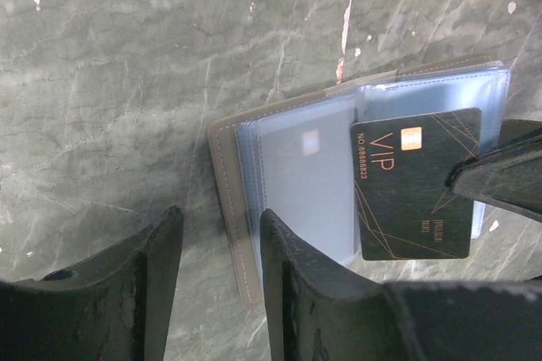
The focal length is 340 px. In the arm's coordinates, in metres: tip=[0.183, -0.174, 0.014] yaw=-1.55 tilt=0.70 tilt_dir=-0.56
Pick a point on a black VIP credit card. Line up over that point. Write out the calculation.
Black VIP credit card: at (415, 218)
Going straight down, the gripper lands at: (211, 204)
Gap right in the picture ≈ 0.101 m
Gap up in the picture ≈ -0.012 m
Picture right, in the arm's axes = (cos(yaw), sin(yaw)) = (cos(-1.55), sin(-1.55)) = (0.021, -1.000)
Picture up, in the arm's axes = (-sin(yaw), cos(yaw)) = (1.000, 0.021)
Move = gap right × picture right + gap up × picture up = 0.101 × (0.021, -1.000) + (-0.012) × (1.000, 0.021) = (-0.010, -0.101) m
Target = tip + move = (0.183, -0.174) + (-0.010, -0.101) = (0.173, -0.275) m
Length of the move = √((-0.010)² + (-0.101)²) = 0.101 m
Lined up to begin with (within 0.02 m)? 0.101 ≥ 0.02, so no
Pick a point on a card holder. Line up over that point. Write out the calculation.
Card holder: at (221, 131)
Going straight down, the gripper lands at: (211, 204)
Gap right in the picture ≈ 0.004 m
Gap up in the picture ≈ 0.035 m
Picture right, in the arm's axes = (cos(yaw), sin(yaw)) = (cos(-1.55), sin(-1.55)) = (0.021, -1.000)
Picture up, in the arm's axes = (-sin(yaw), cos(yaw)) = (1.000, 0.021)
Move = gap right × picture right + gap up × picture up = 0.004 × (0.021, -1.000) + 0.035 × (1.000, 0.021) = (0.035, -0.003) m
Target = tip + move = (0.183, -0.174) + (0.035, -0.003) = (0.218, -0.177) m
Length of the move = √(0.035² + (-0.003)²) = 0.035 m
Lined up to begin with (within 0.02 m)? 0.035 ≥ 0.02, so no
